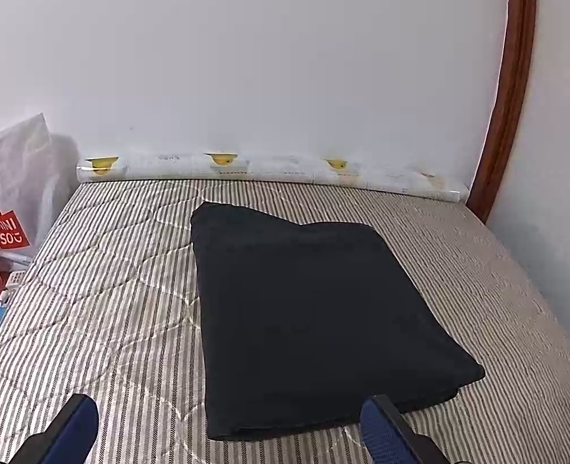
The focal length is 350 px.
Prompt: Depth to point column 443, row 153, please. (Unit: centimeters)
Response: 81.7 cm.

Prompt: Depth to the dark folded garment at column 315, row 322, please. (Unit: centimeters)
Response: 32.5 cm.

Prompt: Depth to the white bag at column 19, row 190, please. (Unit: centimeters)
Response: 53.1 cm.

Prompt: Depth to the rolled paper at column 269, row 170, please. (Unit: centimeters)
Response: 70.1 cm.

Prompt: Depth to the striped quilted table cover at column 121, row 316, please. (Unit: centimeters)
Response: 36.2 cm.

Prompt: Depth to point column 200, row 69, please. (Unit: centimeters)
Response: 63.2 cm.

